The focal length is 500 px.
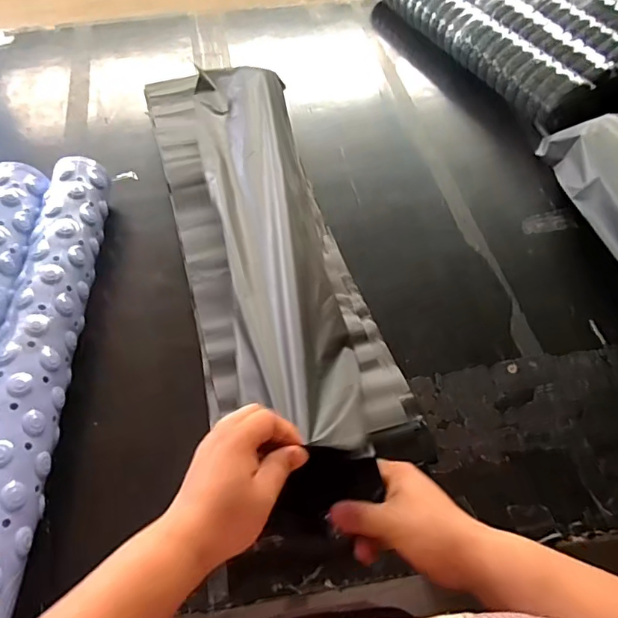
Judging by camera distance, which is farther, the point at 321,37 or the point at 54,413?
the point at 321,37

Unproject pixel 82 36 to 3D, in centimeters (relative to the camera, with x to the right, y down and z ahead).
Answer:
(-51.5, -62.0, 109.8)

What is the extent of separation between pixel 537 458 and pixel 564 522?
7.3 cm

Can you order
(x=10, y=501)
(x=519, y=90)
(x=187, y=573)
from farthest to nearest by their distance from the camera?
1. (x=519, y=90)
2. (x=10, y=501)
3. (x=187, y=573)

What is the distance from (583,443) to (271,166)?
52.4 cm

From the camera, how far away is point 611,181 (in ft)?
2.58

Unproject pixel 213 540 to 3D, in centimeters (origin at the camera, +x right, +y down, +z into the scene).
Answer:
(-6.7, 16.0, 34.3)

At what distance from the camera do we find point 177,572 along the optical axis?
1.071ft

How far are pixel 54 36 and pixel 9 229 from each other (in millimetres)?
689

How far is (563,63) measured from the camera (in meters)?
0.94

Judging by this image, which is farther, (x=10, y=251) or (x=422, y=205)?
(x=422, y=205)

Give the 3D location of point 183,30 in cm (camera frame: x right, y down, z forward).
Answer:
(-29.1, -64.5, 113.2)

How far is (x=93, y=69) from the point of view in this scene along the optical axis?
3.413ft

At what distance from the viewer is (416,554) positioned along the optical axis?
0.41m

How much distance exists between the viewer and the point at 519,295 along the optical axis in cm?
73.7

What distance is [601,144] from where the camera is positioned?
0.82 meters

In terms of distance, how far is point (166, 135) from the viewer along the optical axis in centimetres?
86.2

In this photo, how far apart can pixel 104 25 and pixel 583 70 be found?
1006 millimetres

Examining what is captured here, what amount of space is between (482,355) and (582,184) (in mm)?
350

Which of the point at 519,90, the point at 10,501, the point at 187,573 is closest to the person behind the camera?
the point at 187,573

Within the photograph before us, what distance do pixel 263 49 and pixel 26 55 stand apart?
528mm

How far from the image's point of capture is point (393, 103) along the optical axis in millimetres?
1030
